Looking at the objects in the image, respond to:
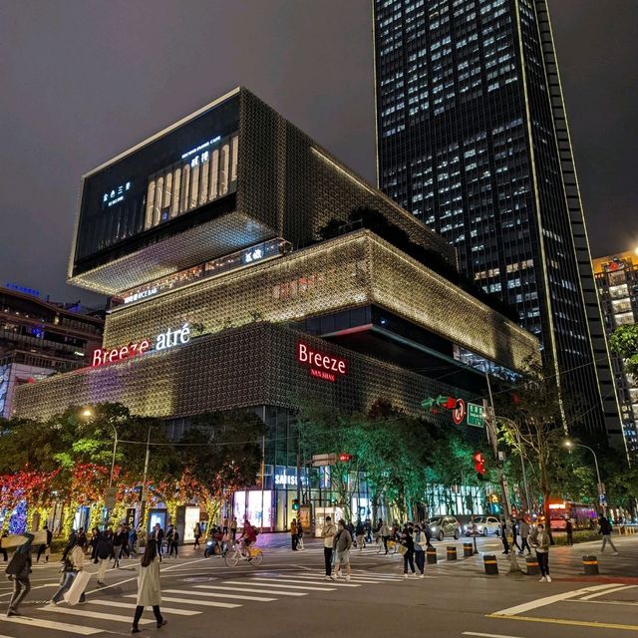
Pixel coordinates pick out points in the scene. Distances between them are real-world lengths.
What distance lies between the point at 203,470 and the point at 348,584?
1009 inches

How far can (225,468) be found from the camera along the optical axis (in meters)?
41.8

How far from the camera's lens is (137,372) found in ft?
222

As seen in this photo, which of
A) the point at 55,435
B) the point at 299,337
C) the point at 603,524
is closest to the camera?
the point at 603,524

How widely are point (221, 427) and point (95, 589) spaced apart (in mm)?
29899

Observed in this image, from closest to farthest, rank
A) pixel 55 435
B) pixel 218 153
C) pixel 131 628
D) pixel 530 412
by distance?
pixel 131 628 < pixel 530 412 < pixel 55 435 < pixel 218 153

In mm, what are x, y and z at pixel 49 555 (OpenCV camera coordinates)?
(-15909, 13968, 32625)

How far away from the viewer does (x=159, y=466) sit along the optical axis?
39.7m

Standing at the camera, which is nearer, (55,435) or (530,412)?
(530,412)

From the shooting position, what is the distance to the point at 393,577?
19516 mm

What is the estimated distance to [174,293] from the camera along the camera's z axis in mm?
77750

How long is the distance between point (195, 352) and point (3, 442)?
21738 millimetres

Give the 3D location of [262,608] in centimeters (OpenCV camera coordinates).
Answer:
(-130, 670, 1279)

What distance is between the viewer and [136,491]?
135 ft

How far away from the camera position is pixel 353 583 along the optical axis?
57.8 ft

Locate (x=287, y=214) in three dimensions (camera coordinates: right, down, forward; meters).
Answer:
(-4.13, -13.72, 72.81)

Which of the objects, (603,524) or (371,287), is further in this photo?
(371,287)

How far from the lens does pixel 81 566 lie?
13875 millimetres

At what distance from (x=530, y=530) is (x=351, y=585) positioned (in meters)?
14.2

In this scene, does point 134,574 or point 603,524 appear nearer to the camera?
point 134,574

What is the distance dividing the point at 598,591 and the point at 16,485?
40.4 m

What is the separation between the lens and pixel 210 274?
75625 millimetres

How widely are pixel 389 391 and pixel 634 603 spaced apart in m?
54.3
